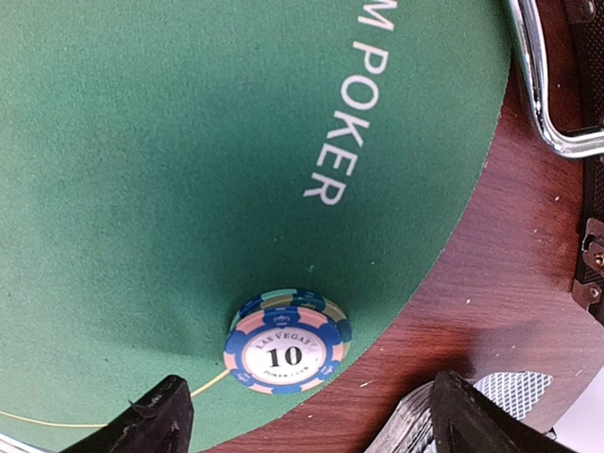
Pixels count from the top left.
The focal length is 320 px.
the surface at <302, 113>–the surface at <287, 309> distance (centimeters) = 6
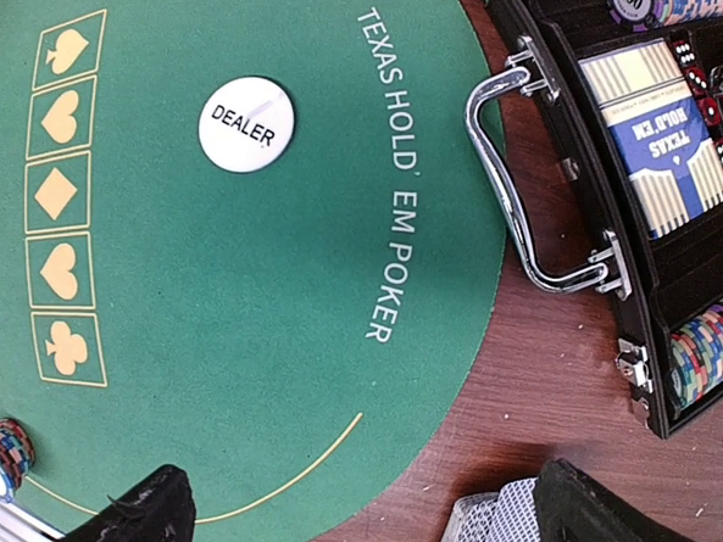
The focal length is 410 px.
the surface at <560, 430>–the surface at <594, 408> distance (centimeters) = 2
